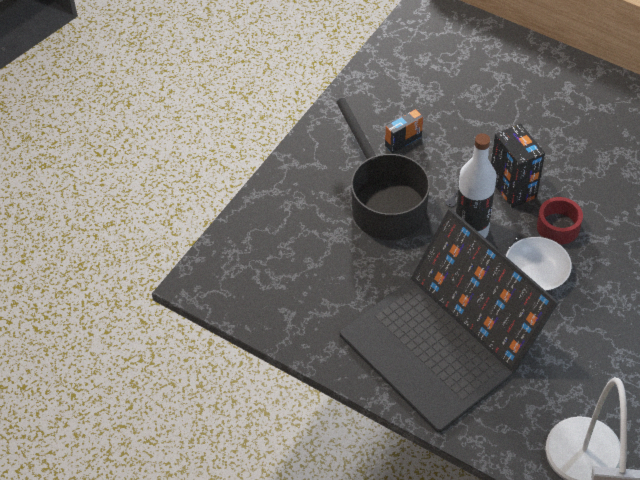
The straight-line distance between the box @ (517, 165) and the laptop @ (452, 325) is 0.38 m.
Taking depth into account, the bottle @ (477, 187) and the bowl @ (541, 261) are 0.24 m apart.
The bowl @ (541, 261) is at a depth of 2.86 m.
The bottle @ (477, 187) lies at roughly 2.74 m from the camera.
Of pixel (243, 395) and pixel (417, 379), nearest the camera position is pixel (417, 379).
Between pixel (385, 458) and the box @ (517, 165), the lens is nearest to the box @ (517, 165).
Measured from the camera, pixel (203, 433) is 3.65 m away.
